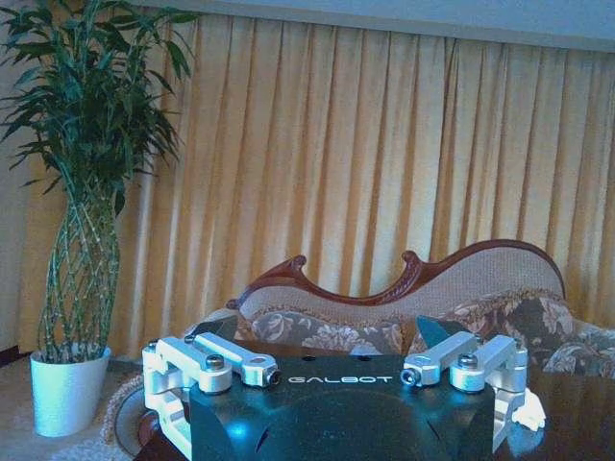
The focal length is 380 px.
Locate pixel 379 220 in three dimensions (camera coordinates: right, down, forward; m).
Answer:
(0.452, -0.095, 2.461)

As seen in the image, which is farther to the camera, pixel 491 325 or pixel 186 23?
pixel 186 23

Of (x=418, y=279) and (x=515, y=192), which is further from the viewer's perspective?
(x=515, y=192)

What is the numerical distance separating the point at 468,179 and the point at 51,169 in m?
2.694

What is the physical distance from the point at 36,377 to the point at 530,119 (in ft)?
10.215

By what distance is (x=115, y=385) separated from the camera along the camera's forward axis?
213.2 cm

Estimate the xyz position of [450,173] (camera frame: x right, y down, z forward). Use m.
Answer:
(0.923, -0.405, 2.479)

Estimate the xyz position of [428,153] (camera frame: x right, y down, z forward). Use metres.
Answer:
(0.763, -0.527, 2.431)

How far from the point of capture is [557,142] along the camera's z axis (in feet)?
8.123

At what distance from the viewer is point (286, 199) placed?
8.048 feet

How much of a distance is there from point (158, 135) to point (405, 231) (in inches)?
61.71

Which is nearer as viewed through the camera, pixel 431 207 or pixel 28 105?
pixel 28 105

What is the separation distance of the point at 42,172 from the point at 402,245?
2343mm

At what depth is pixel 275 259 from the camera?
8.005ft

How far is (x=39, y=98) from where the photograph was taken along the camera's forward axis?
1.602m

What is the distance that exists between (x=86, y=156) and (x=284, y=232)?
1189 mm

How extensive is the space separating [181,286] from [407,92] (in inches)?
76.49

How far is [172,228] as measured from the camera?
2455mm

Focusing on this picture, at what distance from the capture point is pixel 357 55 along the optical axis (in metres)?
2.438

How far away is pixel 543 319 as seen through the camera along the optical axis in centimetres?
163.3

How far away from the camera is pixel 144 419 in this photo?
101.3cm
